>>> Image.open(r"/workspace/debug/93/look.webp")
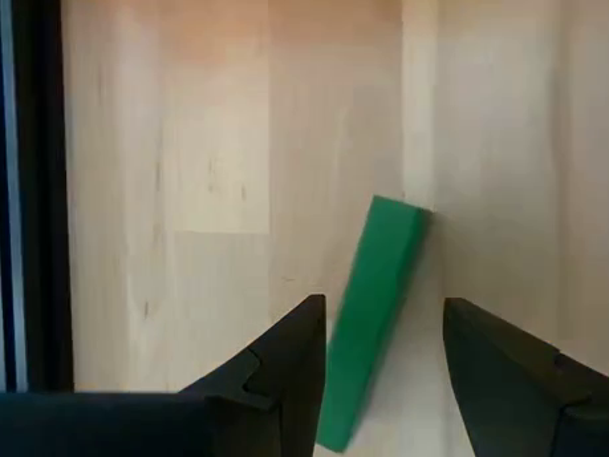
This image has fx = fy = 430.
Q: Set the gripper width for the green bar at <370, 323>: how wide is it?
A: The physical width of the green bar at <370, 323> comes out to 0.6 in.
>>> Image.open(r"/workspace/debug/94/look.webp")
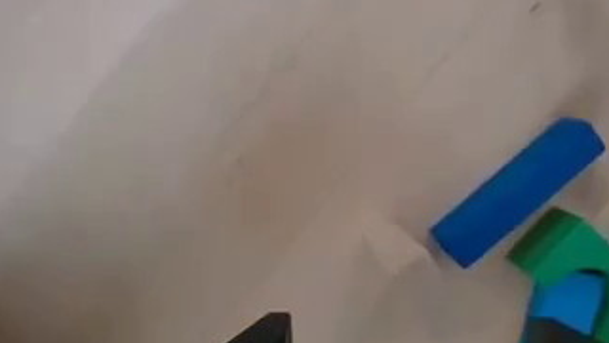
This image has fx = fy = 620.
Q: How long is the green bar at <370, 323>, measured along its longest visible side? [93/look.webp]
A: The estimate for the length of the green bar at <370, 323> is 2.9 in.
